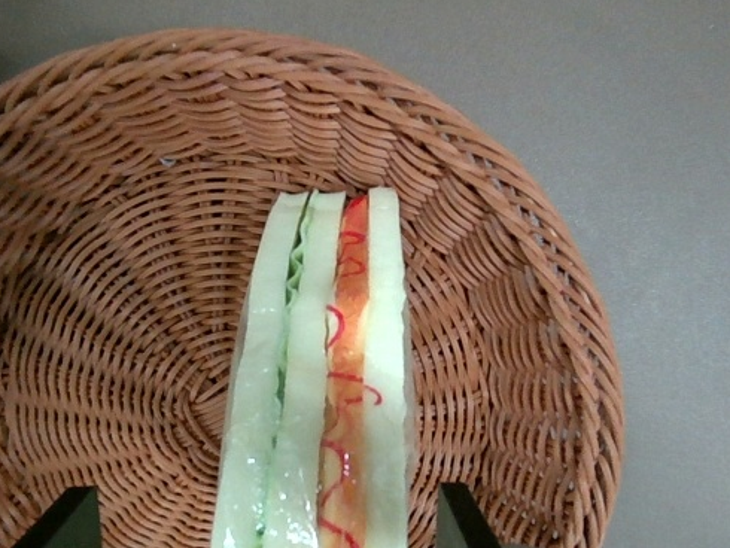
Pick the nearer of pixel (551, 323) and pixel (143, 234). pixel (551, 323)
How far does the camera sit from pixel (36, 331) in metres? Digits only. 0.24
Range to pixel (383, 498) in metres? Digits only. 0.16
From this vantage point, how far off is pixel (64, 164) in metres? Digits only. 0.22
Find the distance between pixel (149, 475) and the camera. Give it in metres. Digits only. 0.25
